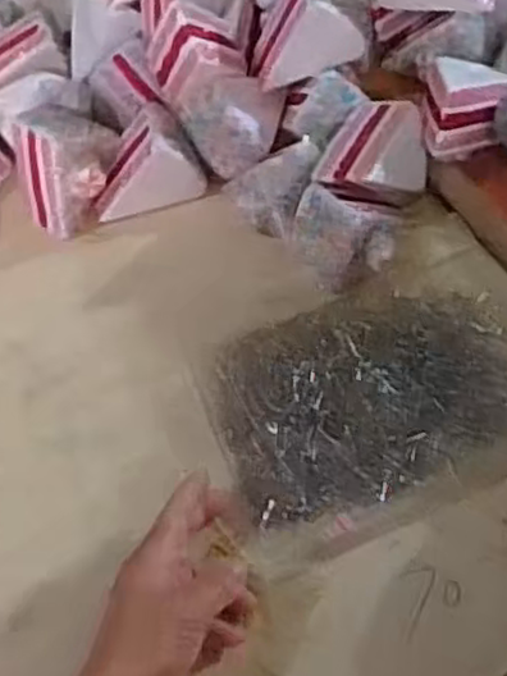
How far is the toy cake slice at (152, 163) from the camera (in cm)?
69.4
